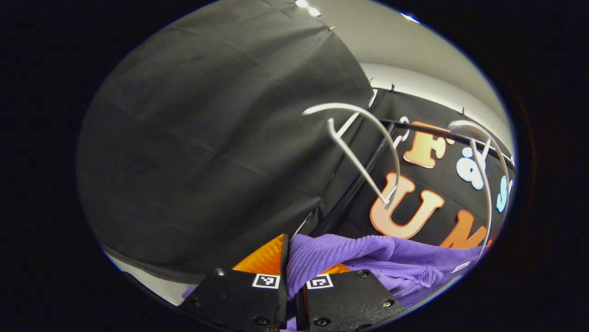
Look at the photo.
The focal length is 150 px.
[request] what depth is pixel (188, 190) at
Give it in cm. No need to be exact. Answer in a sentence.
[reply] Looking through the camera, pixel (188, 190) is about 39 centimetres away.
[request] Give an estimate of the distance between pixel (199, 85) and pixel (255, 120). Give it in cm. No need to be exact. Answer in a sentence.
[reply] A straight line from pixel (199, 85) to pixel (255, 120) would be 24 centimetres long.
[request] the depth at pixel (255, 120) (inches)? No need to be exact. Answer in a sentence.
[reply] Looking through the camera, pixel (255, 120) is about 18 inches away.
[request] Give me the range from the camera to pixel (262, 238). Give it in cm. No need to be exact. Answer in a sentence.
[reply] Pixel (262, 238) appears at a camera distance of 68 centimetres.
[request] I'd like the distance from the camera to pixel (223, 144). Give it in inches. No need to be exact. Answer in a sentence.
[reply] The depth of pixel (223, 144) is 17 inches.
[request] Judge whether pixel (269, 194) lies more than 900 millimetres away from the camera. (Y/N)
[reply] N.
